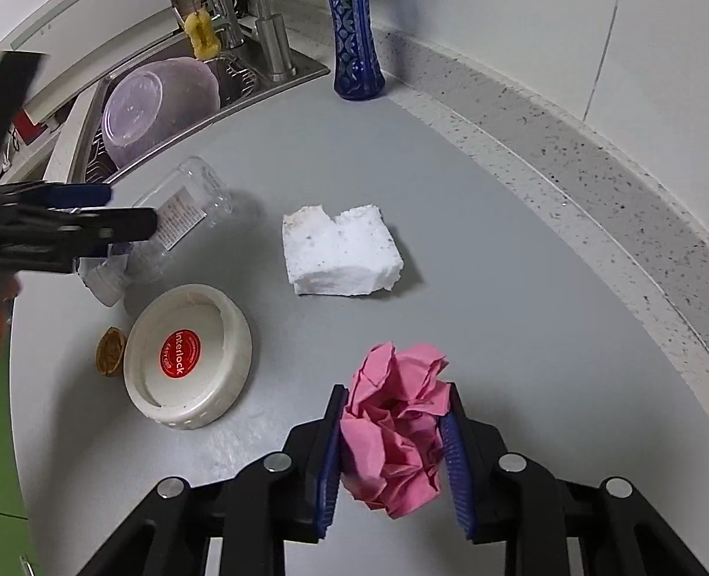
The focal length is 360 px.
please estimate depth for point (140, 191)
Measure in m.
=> In this image, the depth of point (140, 191) is roughly 0.328 meters.
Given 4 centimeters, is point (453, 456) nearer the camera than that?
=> no
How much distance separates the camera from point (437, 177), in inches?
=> From the lens, point (437, 177) is about 10.6 inches away.
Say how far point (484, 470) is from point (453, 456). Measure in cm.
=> The Euclidean distance from point (484, 470) to point (453, 456) measures 1.6 centimeters.
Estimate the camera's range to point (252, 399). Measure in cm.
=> The estimated depth of point (252, 399) from the camera is 19.7 centimeters.
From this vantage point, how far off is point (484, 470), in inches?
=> Point (484, 470) has a depth from the camera of 2.8 inches.
